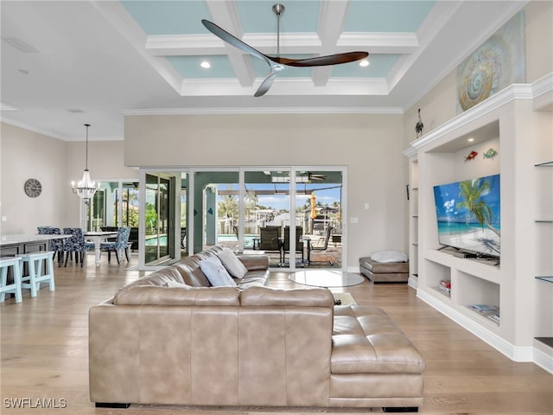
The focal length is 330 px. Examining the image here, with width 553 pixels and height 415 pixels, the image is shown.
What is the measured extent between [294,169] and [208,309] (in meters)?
5.05

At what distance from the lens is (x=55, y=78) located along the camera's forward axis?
5238mm

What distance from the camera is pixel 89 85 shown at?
5.49 meters

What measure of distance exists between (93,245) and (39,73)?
13.9 feet

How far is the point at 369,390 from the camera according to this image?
6.55ft

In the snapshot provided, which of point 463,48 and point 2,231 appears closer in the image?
point 463,48

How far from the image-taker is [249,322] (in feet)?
6.60

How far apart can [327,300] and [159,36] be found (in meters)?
4.14

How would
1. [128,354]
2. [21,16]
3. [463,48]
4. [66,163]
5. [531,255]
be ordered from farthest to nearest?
[66,163]
[463,48]
[21,16]
[531,255]
[128,354]

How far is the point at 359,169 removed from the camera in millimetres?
6727

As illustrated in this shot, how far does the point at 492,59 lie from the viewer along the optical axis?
373 cm

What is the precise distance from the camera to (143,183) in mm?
7098

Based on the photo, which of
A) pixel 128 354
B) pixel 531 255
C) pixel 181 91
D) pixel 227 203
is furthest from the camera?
pixel 227 203

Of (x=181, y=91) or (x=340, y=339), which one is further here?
(x=181, y=91)

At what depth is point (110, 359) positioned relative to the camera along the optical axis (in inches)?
80.2

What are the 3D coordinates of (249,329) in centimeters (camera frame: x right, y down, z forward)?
(-17, 75, 201)

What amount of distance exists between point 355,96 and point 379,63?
84cm

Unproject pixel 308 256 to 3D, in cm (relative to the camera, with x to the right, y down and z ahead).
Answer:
(67, 103, 693)

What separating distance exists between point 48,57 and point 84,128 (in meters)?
4.25

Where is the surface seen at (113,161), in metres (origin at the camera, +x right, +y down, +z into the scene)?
(-4.76, -1.35, 9.59)

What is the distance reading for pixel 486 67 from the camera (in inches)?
151

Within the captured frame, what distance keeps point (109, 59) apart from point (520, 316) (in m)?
5.59

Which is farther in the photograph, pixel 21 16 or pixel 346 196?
pixel 346 196
